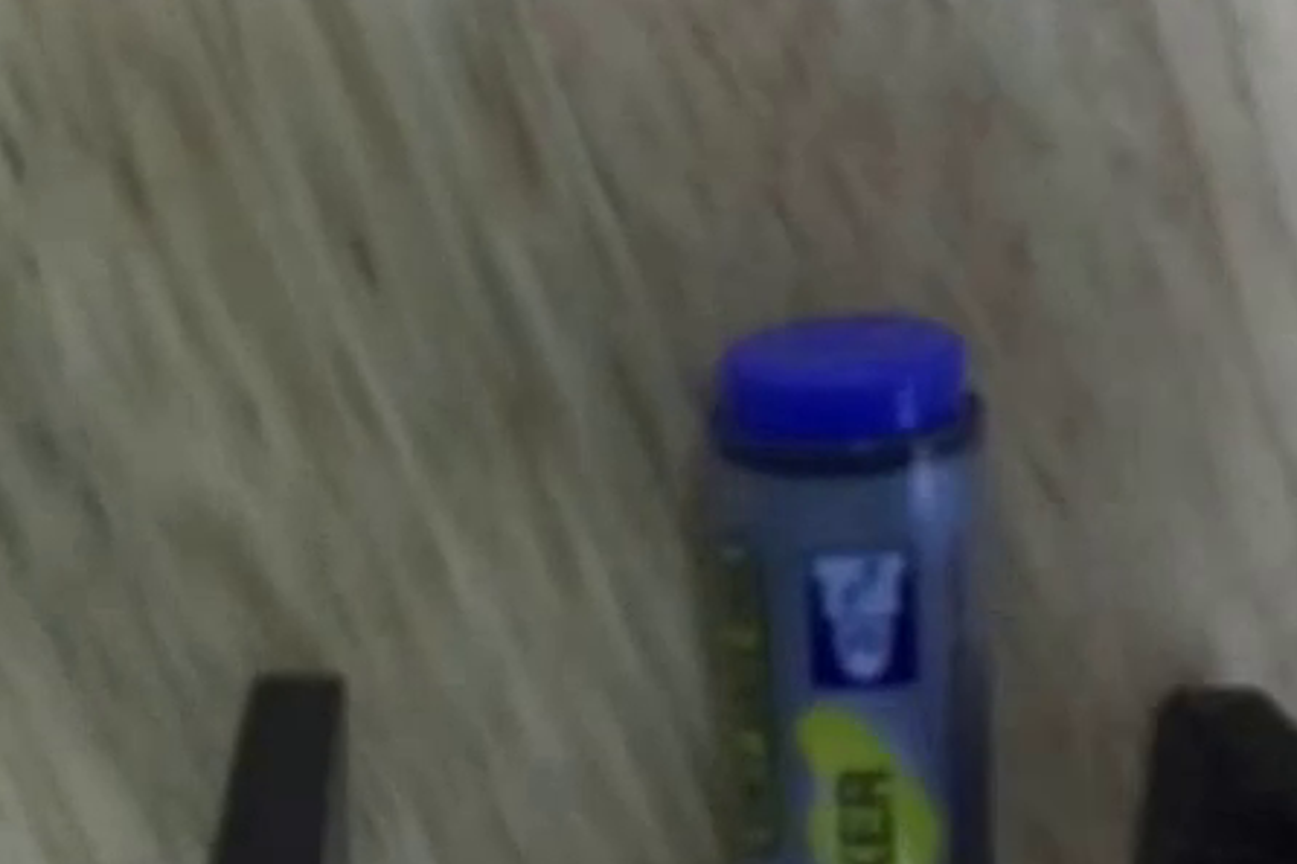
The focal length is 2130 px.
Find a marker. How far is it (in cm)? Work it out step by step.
Position in the image: (850, 423)
Edges: (725, 790), (983, 785)
Apparent size = √((983 - 725)² + (790 - 785)²) = 258 px
Physical size ≈ 1.8 cm
Distance from the camera = focal length · physical size / apparent size = 2130 · 1.8 / 258 = 14.9 cm
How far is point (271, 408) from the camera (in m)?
0.16
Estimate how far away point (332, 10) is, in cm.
14.8
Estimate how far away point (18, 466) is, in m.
0.16
